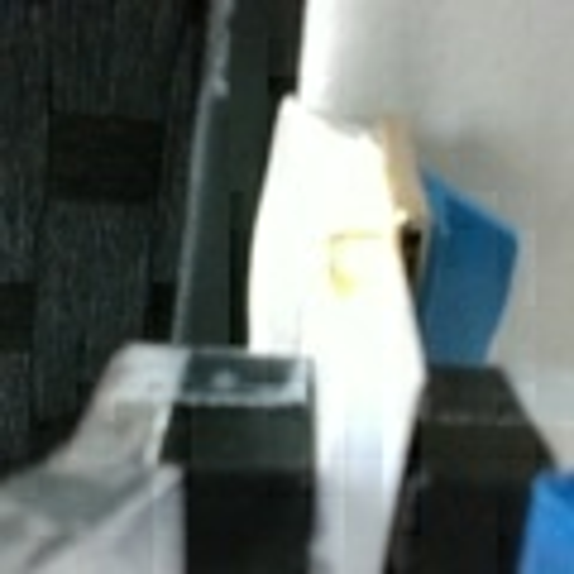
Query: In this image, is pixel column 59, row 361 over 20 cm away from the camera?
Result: Yes.
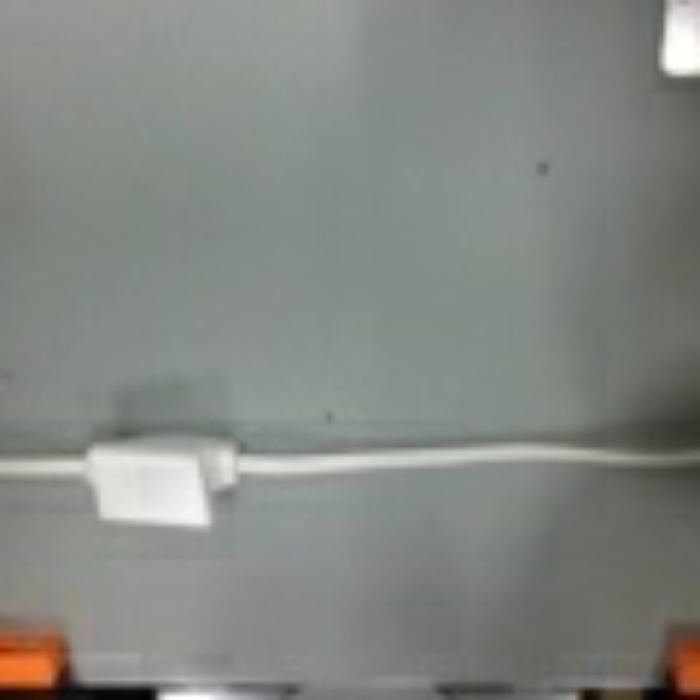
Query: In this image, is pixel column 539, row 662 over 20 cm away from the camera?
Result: Yes.
